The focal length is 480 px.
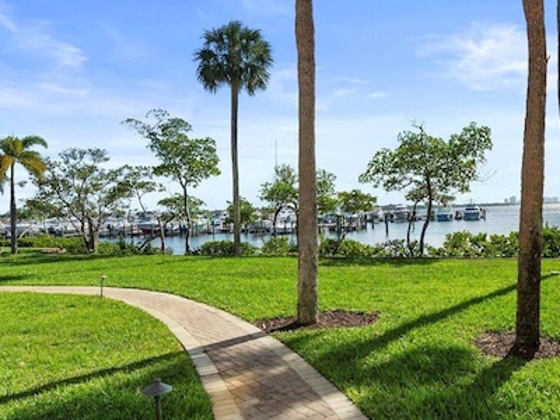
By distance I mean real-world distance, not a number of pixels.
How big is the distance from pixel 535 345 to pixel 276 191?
20.3 m

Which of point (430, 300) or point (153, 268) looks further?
point (153, 268)

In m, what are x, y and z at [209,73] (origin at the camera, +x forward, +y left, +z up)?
(19.55, 2.78, 5.45)

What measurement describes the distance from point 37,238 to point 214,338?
2885cm

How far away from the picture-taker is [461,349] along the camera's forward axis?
566 cm

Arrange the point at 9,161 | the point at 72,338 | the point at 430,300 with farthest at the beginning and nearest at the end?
the point at 9,161
the point at 430,300
the point at 72,338

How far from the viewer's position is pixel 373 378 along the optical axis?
491cm

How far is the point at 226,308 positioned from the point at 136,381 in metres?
3.93

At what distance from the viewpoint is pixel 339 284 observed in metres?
10.9

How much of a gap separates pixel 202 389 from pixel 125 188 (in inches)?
818

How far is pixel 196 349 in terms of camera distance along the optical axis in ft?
21.2

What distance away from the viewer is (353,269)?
13615 mm

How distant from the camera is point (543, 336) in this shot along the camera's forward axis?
601cm

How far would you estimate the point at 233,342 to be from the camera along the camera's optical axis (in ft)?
22.3

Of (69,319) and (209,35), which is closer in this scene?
(69,319)

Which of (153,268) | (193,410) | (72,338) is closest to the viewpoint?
(193,410)

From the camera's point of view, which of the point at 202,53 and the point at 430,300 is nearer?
the point at 430,300

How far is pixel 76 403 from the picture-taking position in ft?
15.1

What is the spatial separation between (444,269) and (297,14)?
26.3ft

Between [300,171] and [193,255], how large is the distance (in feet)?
45.1

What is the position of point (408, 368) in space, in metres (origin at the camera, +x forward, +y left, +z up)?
(5.07, -1.39, -1.71)

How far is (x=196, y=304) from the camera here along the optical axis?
967 centimetres

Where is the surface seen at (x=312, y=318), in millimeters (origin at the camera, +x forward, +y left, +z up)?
(7494, -528, -1704)
